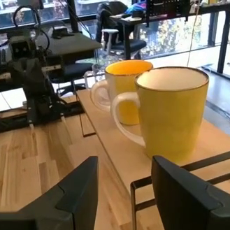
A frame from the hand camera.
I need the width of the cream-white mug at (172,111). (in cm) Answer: 12.0 centimetres
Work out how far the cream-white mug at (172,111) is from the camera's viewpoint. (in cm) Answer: 27.5 centimetres
